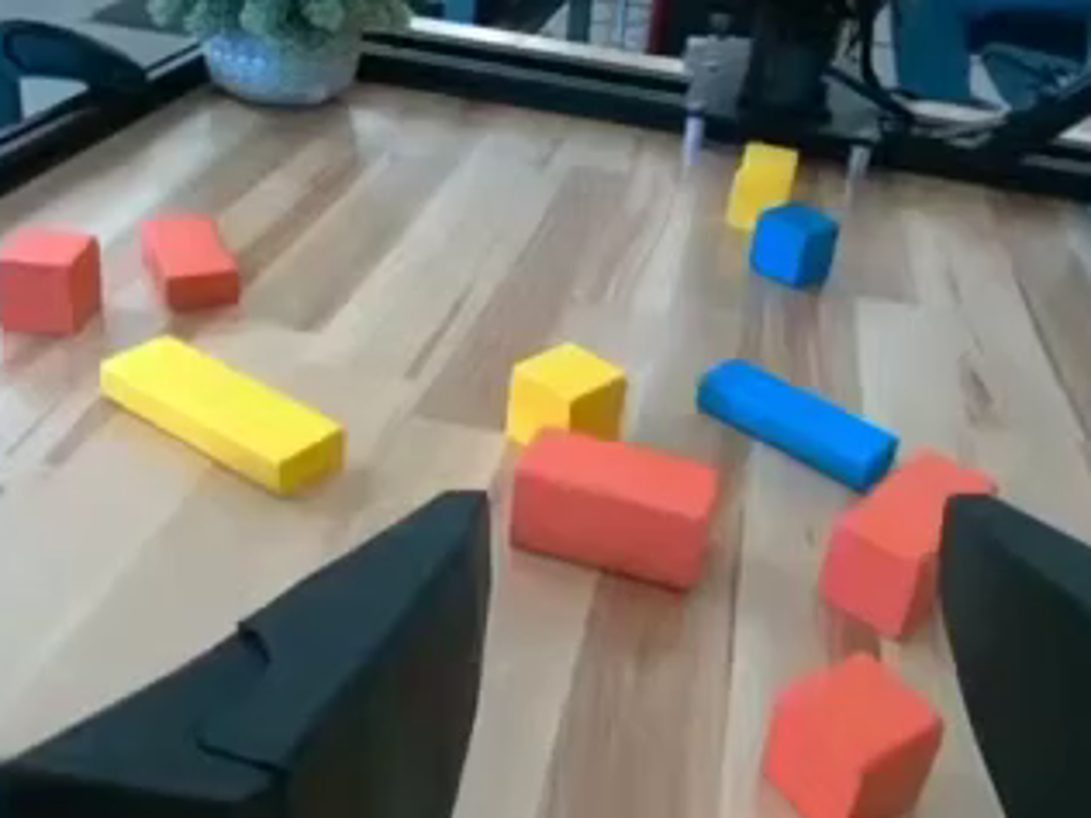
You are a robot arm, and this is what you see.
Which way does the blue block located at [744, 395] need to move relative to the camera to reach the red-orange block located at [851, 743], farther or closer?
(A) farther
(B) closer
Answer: (B) closer
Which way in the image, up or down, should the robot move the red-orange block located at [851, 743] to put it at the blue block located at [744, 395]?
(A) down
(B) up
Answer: (B) up
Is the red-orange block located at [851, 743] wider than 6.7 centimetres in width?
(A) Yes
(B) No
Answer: (B) No
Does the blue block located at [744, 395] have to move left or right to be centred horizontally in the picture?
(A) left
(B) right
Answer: (A) left
